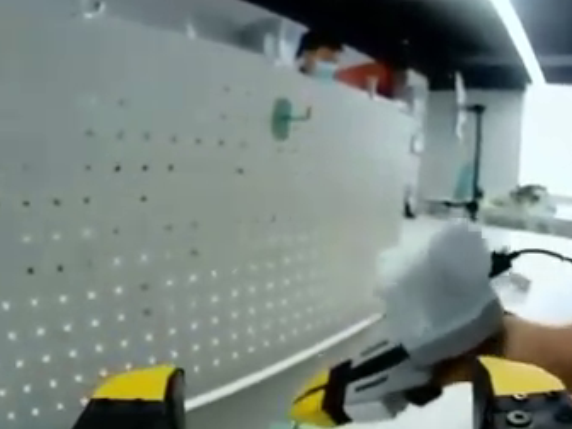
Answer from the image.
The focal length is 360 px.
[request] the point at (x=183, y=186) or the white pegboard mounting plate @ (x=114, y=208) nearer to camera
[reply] The white pegboard mounting plate @ (x=114, y=208)
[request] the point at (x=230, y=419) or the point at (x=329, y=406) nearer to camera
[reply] The point at (x=329, y=406)
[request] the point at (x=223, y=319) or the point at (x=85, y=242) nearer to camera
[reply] The point at (x=85, y=242)
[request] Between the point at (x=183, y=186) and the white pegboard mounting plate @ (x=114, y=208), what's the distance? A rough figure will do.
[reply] 7cm
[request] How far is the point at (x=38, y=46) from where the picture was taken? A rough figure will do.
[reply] 20cm
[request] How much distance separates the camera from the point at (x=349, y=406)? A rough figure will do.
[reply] 21cm
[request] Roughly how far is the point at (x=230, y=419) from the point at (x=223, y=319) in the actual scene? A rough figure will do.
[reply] 11cm
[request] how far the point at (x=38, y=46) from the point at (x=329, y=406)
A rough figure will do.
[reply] 33cm
